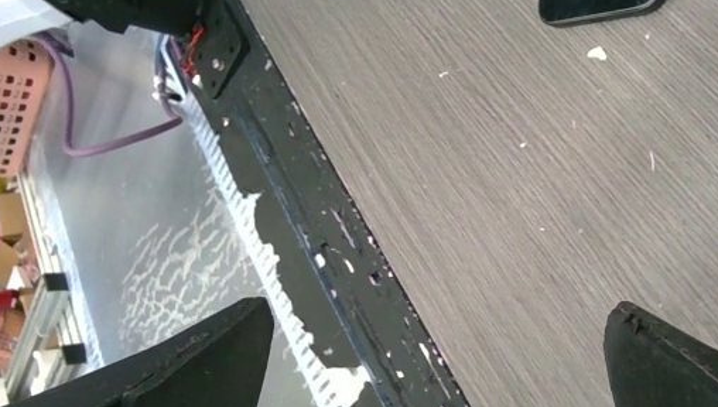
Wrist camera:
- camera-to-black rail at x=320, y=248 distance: 47.7 centimeters
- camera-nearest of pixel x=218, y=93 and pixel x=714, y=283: pixel x=714, y=283
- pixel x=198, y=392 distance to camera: 11.1 centimeters
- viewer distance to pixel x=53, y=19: 55.6 centimeters
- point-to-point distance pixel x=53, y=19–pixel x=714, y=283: 54.3 centimeters
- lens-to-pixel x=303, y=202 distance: 49.8 centimeters
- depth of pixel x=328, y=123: 47.9 centimeters
